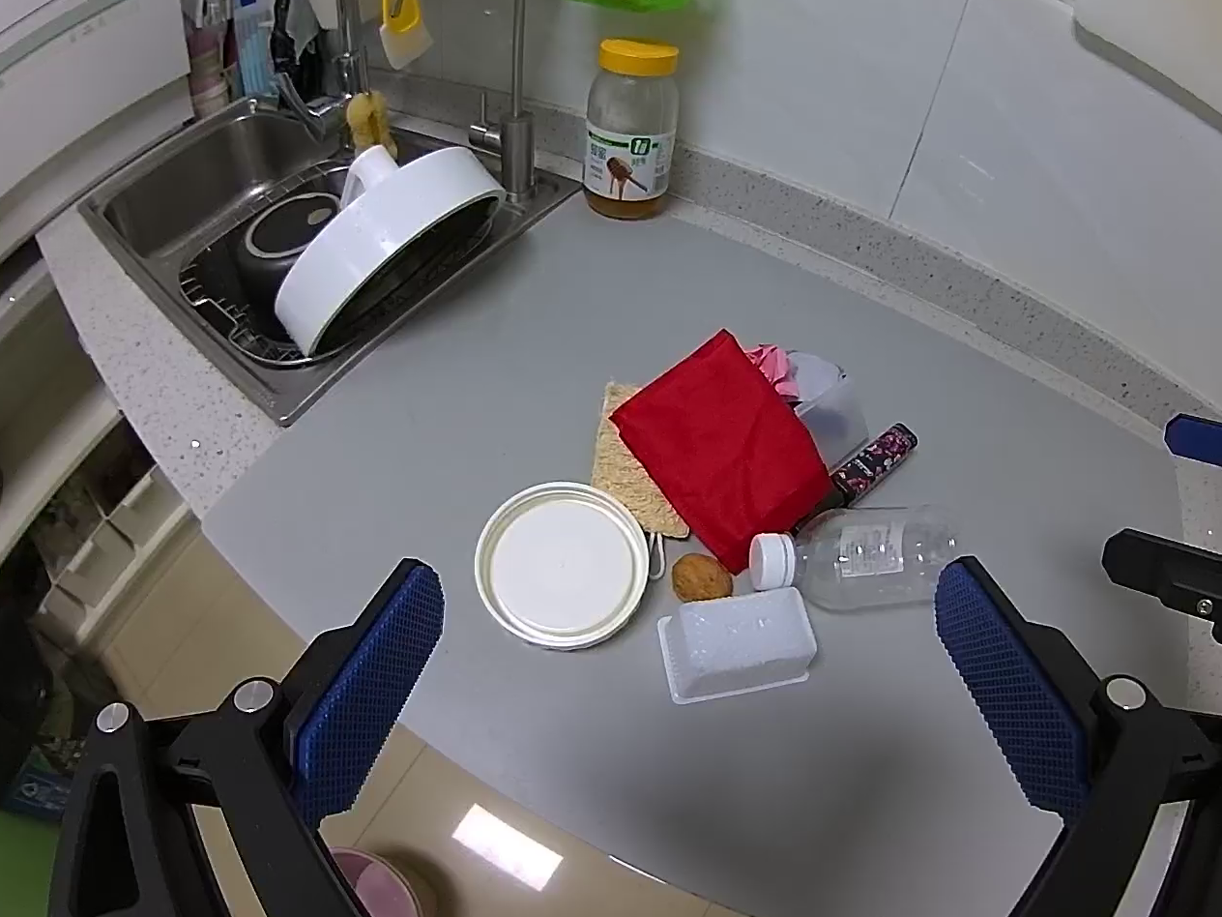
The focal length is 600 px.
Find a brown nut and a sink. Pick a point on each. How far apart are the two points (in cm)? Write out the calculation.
Brown nut: pixel (701, 577), depth ≈ 32.7 cm
Sink: pixel (201, 184), depth ≈ 69.8 cm
Gap across the image ≈ 95.5 cm
Depth gap = 69.8 - 32.7 = 37.1 cm
Total distance = sqrt(gap across the image^2 + depth gap^2) = sqrt(95.5^2 + 37.1^2) = 102.5 cm
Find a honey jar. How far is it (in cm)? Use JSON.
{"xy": [631, 131], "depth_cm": 49.7}
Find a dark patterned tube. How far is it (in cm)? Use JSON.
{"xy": [873, 459], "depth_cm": 39.2}
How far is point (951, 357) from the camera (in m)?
0.513
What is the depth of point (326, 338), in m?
0.414
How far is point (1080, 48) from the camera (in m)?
0.344
